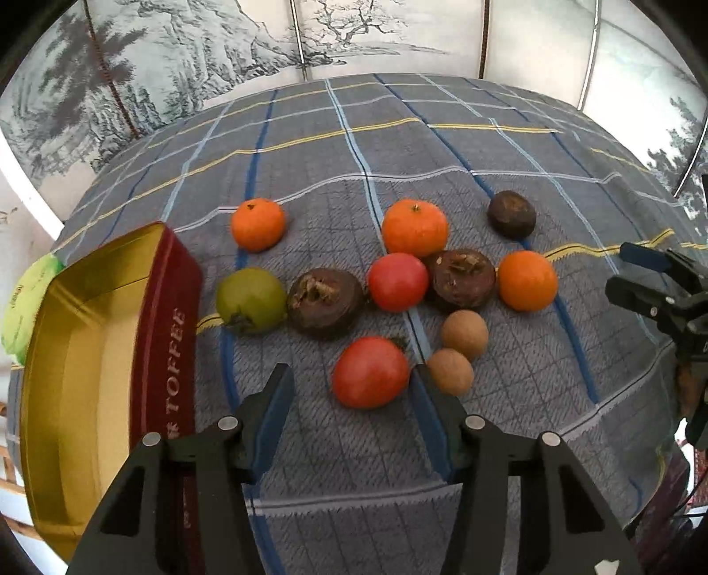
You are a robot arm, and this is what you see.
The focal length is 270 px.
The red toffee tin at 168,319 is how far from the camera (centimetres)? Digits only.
12.4

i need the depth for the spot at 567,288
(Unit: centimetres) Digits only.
14.6

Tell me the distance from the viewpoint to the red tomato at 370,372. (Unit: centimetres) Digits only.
10.6

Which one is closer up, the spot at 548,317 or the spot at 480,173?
spot at 548,317

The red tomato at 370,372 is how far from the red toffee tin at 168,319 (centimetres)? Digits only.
11.0

